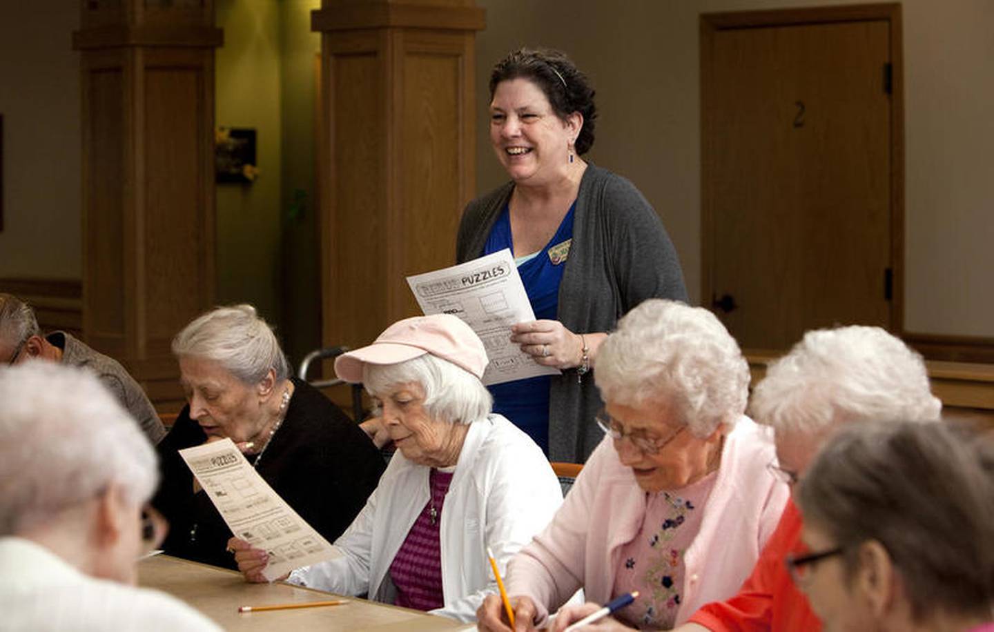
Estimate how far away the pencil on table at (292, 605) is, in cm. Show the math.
Endpoints: (238, 610), (346, 602)
Physical size ≈ 20.8 cm
Apparent size = √((346 − 238)² + (610 − 602)²) = 108 px
Focal length ≈ 1510 px
Depth = focal length × physical size / apparent size = 1510 × 20.8 / 108 = 290.8 cm
